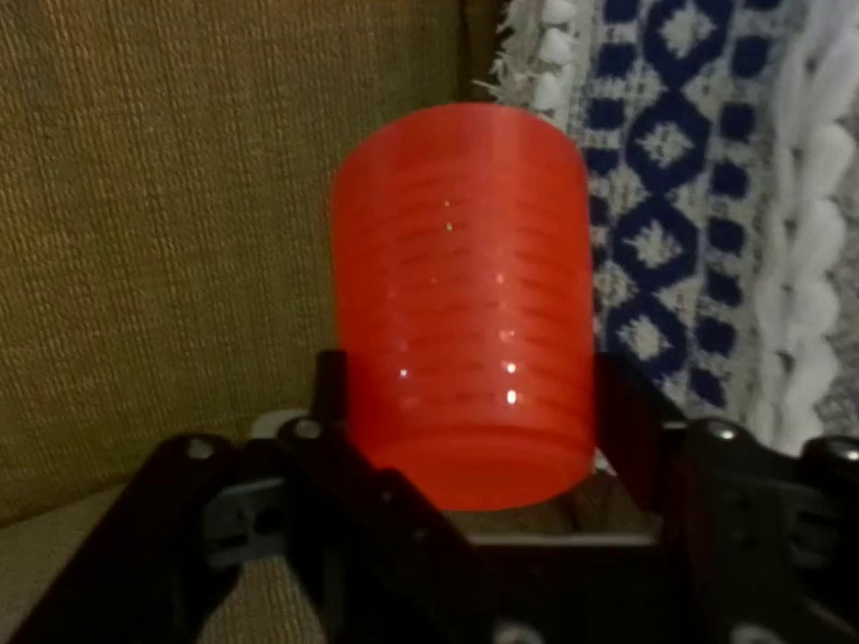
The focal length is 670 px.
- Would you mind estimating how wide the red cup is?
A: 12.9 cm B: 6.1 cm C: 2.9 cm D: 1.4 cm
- B
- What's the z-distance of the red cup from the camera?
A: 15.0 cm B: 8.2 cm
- A
